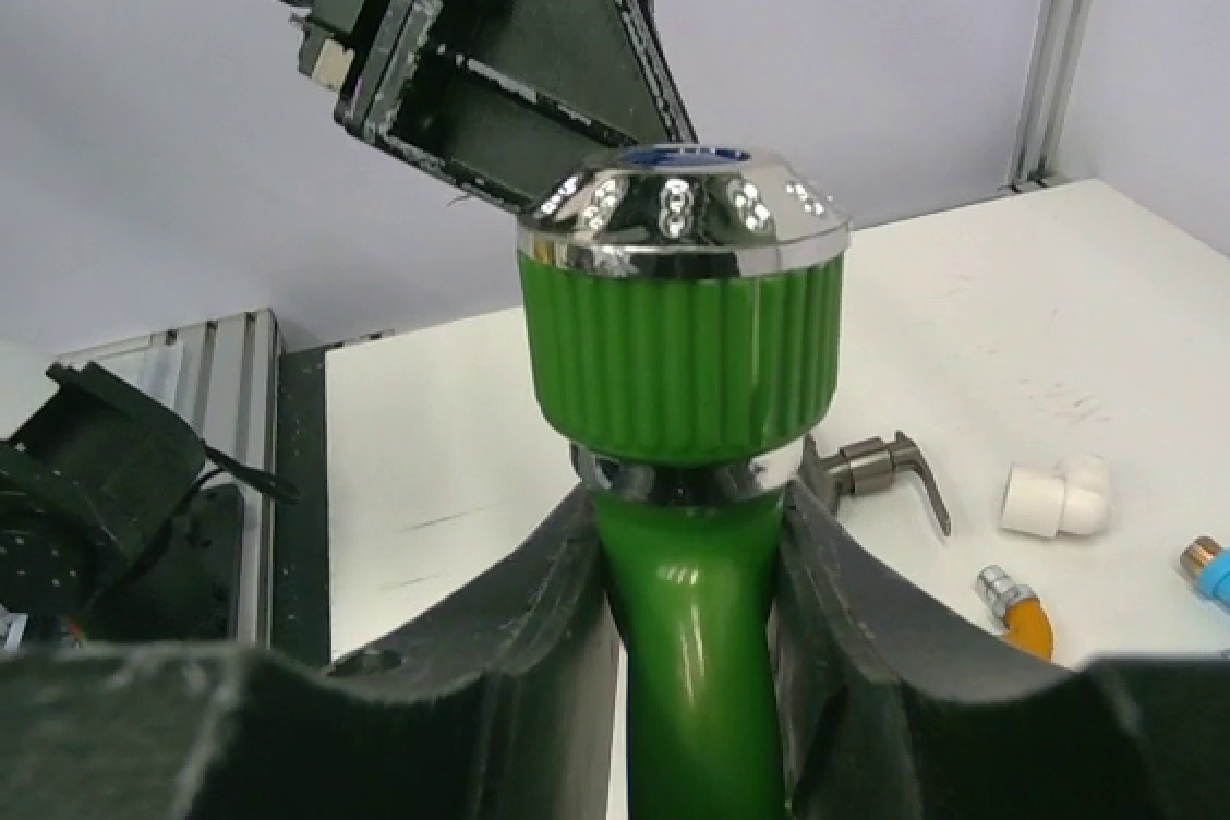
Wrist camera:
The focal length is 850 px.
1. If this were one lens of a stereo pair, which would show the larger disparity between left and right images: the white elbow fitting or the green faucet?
the green faucet
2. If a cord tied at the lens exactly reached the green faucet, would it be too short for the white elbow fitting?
yes
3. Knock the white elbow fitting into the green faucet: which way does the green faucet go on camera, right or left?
left
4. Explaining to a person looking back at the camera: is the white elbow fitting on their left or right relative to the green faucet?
left
